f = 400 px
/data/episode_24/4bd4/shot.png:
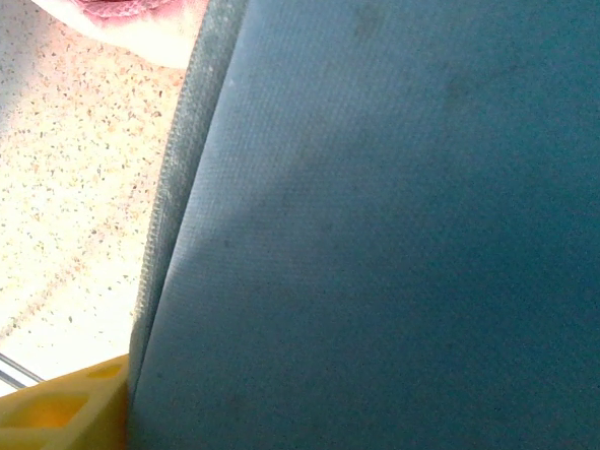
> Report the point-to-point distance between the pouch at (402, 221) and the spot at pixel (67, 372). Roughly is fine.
327 mm
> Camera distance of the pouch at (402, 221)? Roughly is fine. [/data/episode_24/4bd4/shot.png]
55 mm
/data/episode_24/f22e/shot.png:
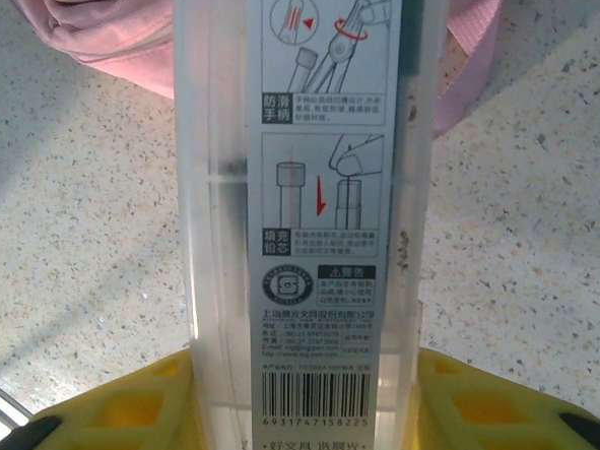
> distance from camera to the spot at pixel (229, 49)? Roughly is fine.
65 mm
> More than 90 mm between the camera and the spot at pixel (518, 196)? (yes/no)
yes
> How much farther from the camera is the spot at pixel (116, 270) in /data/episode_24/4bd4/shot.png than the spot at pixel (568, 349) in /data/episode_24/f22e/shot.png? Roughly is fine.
94 mm
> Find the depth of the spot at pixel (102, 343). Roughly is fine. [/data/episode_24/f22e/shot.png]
264 mm
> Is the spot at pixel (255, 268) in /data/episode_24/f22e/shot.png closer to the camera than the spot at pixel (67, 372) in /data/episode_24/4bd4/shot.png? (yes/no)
yes
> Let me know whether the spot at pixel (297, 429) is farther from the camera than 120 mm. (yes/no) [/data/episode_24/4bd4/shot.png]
no
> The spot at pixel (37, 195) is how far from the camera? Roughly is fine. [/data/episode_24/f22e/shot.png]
280 mm
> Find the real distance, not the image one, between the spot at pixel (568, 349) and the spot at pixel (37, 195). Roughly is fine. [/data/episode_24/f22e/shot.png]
332 mm
